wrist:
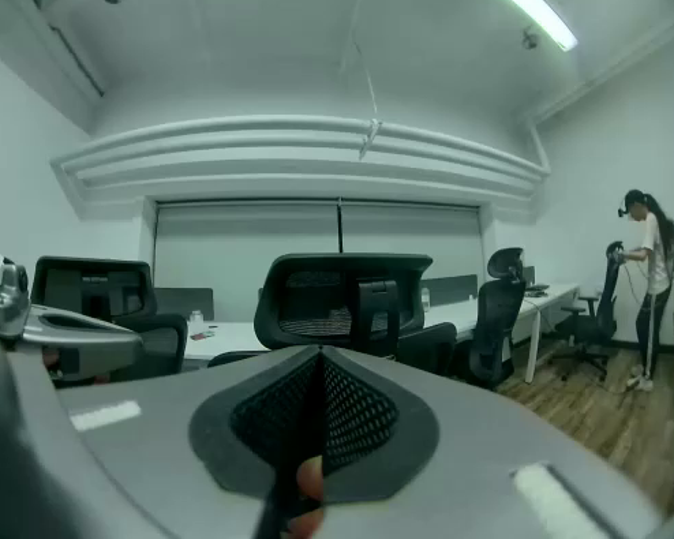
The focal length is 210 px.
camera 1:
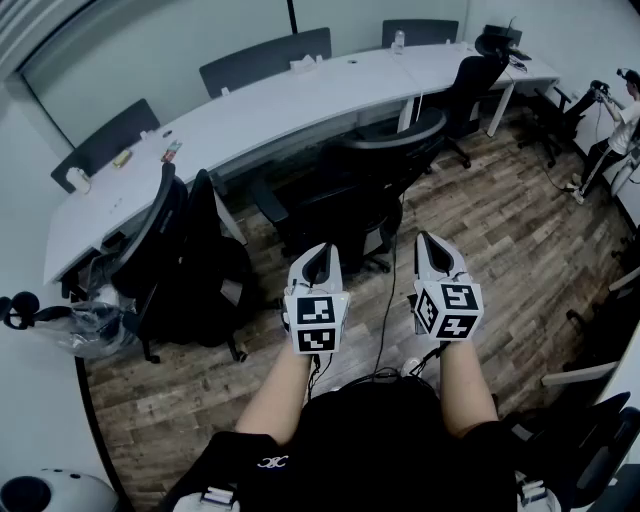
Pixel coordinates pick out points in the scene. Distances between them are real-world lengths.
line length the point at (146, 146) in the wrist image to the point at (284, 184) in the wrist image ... 111 centimeters
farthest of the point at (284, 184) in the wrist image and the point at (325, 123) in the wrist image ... the point at (284, 184) in the wrist image
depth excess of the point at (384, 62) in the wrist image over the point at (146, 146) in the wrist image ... 47 centimeters
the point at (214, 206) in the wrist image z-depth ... 159 centimeters
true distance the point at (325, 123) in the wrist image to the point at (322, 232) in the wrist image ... 91 centimeters
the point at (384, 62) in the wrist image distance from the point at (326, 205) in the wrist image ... 160 centimeters
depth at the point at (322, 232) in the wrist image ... 178 centimeters
